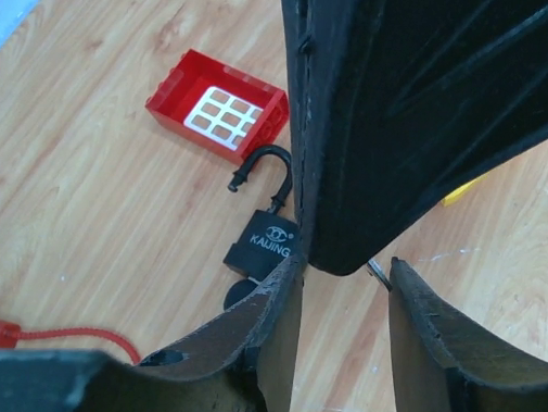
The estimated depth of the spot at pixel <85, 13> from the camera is 0.497 m.
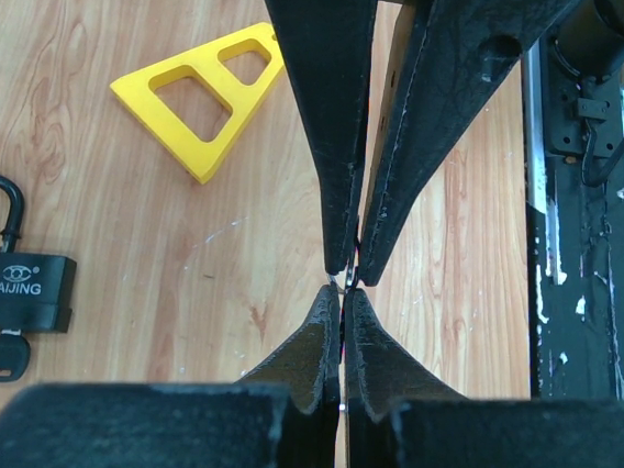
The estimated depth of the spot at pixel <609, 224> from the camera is 0.375 m.
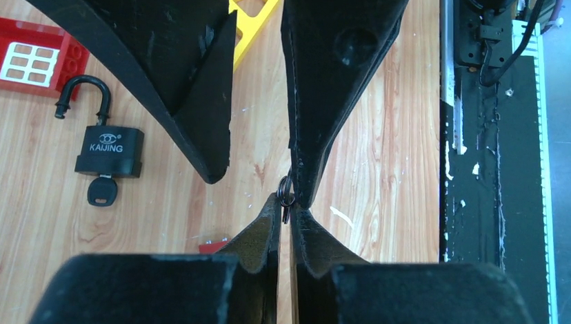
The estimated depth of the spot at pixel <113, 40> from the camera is 0.070 m.
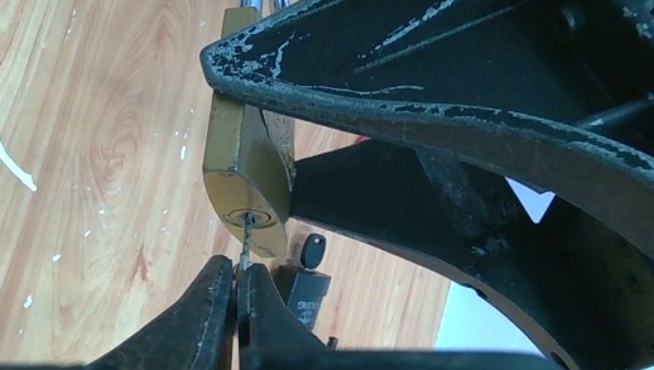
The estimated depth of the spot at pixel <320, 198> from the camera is 0.189 m.
